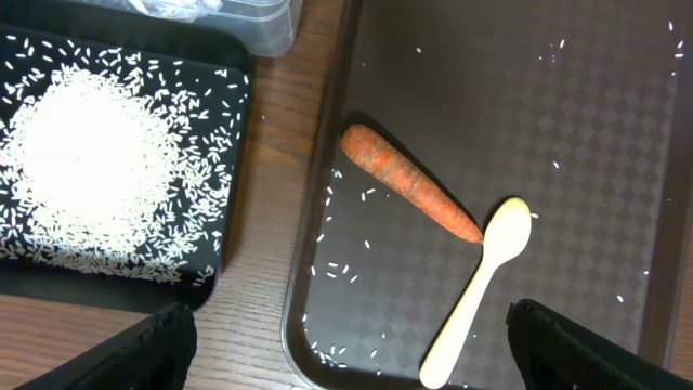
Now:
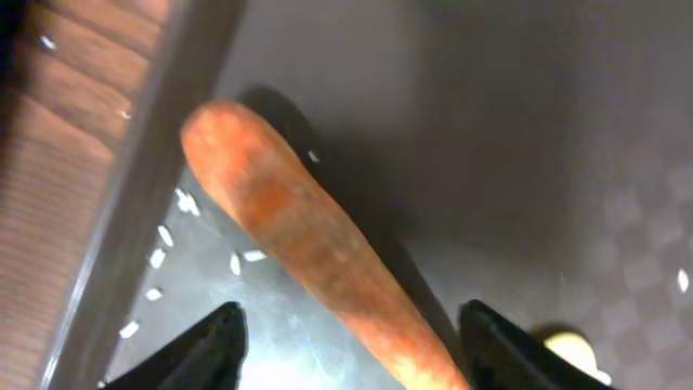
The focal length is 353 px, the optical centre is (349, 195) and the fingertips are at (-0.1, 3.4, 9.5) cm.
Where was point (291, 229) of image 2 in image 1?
[394, 166]
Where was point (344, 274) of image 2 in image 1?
[417, 181]
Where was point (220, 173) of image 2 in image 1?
[364, 150]
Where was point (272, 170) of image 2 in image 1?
[382, 145]
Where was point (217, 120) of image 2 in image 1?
[359, 131]
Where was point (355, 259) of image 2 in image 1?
[419, 174]
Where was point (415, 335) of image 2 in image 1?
[449, 203]
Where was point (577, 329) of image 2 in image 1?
[517, 196]
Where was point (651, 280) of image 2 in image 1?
[543, 169]
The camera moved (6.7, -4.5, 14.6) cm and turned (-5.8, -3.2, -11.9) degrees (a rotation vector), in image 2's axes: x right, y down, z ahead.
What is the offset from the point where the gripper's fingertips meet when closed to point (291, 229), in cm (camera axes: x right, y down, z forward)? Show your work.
Same point in image 1: (394, 166)
Lens distortion: small
With the camera's turn undone = (394, 166) rotated by (5.8, 3.2, 11.9) degrees = (424, 142)
Disparity in x = 424 − 291 = 133 px
Pixels from centre = 424 − 349 = 75 px
Depth = (focal length × move right − pixels from centre × move ahead) ÷ disparity = (353 × 6.7 − 75 × 14.6) ÷ 133 = (2365.1 − 1095) ÷ 133 = 1270.1 ÷ 133 = 9.5 cm
Right of the camera = (x − centre x) × depth ÷ focal length = (291 − 349) × 9.5 ÷ 353 = -1.6 cm
Down from the camera = (y − centre y) × depth ÷ focal length = (229 − 195) × 9.5 ÷ 353 = 0.9 cm
Offset = (right, down, depth) − fingertips = (-1.6, 0.9, 9.5) − (-0.1, 3.4, 9.5) = (-1.5, -2.5, 0.0) cm
Would closing now pinch that exact spot? no
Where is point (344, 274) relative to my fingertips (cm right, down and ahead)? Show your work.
Same point in image 1: (417, 181)
Lens distortion: small
With the camera's turn undone = (417, 181) rotated by (5.8, 3.2, 11.9) degrees = (443, 162)
Disparity in y = 162 − 274 = -112 px
Pixels from centre = 162 − 195 = -33 px
Depth = (focal length × move down − pixels from centre × move ahead) ÷ disparity = (353 × (-4.5) − (-33) × 14.6) ÷ (-112) = (-1588.5 − (-481.8)) ÷ (-112) = -1106.7 ÷ (-112) = 9.9 cm
Right of the camera = (x − centre x) × depth ÷ focal length = (344 − 349) × 9.9 ÷ 353 = -0.1 cm
Down from the camera = (y − centre y) × depth ÷ focal length = (274 − 195) × 9.9 ÷ 353 = 2.2 cm
Offset = (right, down, depth) − fingertips = (-0.1, 2.2, 9.9) − (-0.1, 3.4, 9.5) = (0.0, -1.2, 0.4) cm
Would closing now pinch that exact spot? maybe
